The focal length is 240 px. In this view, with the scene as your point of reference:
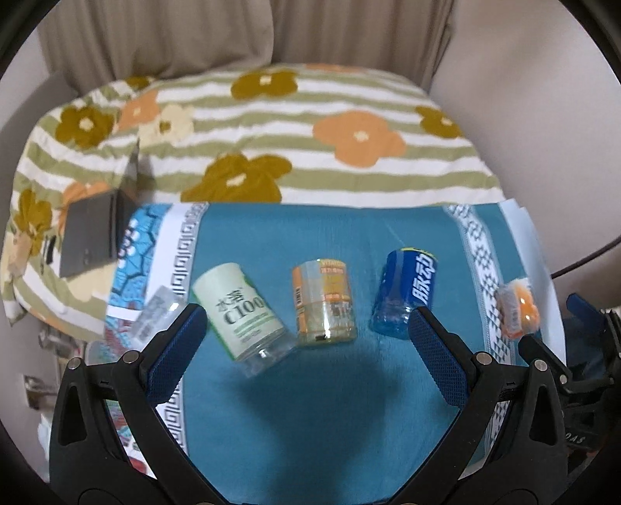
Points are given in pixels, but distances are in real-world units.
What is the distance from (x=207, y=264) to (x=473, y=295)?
1.207 feet

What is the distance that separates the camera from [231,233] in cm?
30.2

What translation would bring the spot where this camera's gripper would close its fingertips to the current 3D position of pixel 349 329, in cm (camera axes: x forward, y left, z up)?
(8.1, -3.9, -5.0)

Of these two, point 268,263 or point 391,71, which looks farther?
point 391,71

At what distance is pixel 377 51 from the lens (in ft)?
3.157

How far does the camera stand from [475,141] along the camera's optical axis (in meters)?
0.832

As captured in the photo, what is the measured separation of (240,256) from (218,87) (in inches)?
33.24

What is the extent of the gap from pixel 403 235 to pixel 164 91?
42.51 inches

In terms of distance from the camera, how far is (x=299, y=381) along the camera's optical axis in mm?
224

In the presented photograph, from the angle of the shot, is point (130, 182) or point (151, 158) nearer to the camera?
point (130, 182)

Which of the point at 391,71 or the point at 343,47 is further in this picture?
the point at 391,71

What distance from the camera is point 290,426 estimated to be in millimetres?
198

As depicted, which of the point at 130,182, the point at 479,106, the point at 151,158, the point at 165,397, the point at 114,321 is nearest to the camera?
the point at 165,397

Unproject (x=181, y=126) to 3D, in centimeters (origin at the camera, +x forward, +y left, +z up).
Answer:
(69.3, 44.7, 39.4)

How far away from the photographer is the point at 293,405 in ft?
0.690

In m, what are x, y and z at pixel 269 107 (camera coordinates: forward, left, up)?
(0.725, 0.134, 0.447)

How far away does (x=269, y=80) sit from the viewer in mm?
791

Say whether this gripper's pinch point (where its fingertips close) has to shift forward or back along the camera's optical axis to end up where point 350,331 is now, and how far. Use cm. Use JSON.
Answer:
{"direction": "forward", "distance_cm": 8.1}

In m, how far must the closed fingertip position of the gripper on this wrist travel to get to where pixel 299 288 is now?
0.100

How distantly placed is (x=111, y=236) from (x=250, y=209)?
1.603ft

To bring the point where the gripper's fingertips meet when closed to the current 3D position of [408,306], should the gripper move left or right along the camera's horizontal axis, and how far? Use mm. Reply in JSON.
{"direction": "right", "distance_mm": 96}

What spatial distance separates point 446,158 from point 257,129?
0.618m

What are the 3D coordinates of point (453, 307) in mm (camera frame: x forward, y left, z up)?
(271, -196, -92)

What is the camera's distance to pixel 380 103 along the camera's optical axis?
2.609 ft

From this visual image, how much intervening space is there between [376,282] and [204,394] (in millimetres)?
244

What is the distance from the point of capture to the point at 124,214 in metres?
0.535

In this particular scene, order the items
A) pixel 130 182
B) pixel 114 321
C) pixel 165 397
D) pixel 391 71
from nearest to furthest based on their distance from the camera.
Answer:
pixel 165 397, pixel 114 321, pixel 130 182, pixel 391 71
